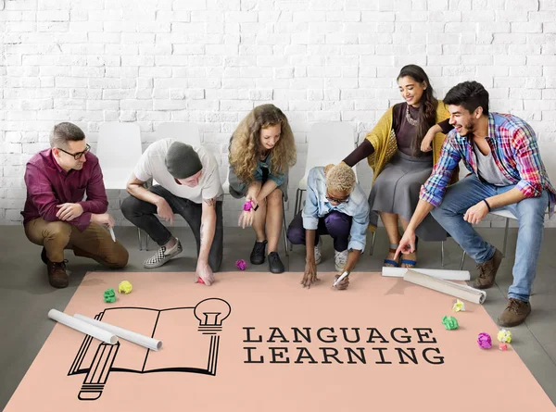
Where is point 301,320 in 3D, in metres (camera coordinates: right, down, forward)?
(0.12, 0.57, 3.23)

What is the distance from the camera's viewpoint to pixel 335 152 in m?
4.52

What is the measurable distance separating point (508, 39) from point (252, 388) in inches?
123

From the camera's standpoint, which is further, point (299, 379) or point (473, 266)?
point (473, 266)

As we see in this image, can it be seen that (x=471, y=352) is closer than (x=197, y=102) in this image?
Yes

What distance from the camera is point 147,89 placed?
4.59m

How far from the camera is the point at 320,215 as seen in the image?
380 centimetres

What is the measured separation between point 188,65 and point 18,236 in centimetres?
167

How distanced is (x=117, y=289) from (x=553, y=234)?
9.98 feet

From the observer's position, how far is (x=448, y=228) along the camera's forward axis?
12.2 ft

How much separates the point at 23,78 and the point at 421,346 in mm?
3280

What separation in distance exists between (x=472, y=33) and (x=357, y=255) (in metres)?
1.93

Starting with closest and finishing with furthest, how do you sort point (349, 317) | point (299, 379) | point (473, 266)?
point (299, 379)
point (349, 317)
point (473, 266)

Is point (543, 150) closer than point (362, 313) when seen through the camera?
No

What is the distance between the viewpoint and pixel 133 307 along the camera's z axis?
11.0 ft

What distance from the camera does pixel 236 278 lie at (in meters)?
3.79

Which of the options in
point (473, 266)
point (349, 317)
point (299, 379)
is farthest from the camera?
point (473, 266)

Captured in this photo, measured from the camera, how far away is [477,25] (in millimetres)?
4477

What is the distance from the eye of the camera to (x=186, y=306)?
338cm

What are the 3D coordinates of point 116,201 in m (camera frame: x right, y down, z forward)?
(-1.20, -0.03, 4.82)

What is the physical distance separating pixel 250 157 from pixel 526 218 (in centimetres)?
155

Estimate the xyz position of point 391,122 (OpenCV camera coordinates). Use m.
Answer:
(0.70, -0.52, 4.04)

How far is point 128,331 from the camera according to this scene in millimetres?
3039
